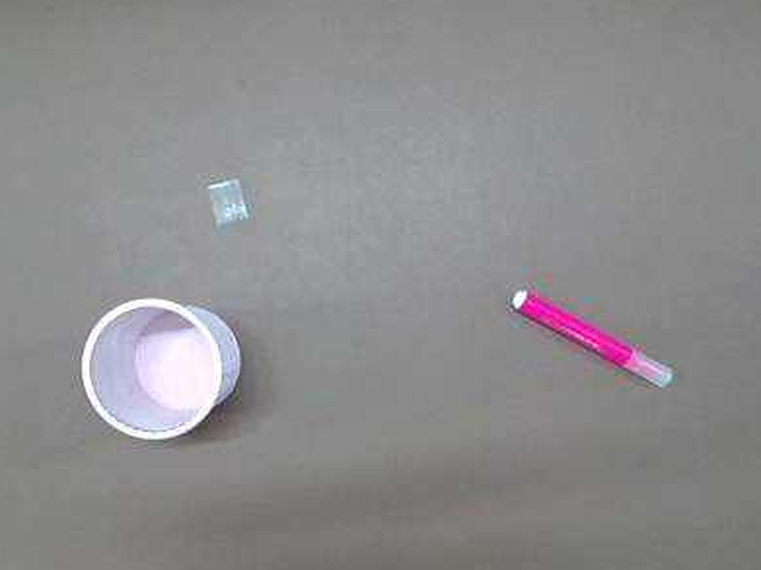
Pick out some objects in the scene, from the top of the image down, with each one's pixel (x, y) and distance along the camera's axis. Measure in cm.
clear tape piece: [226, 197], 56.3 cm
pink marker: [528, 304], 56.1 cm
white cup: [154, 368], 57.4 cm

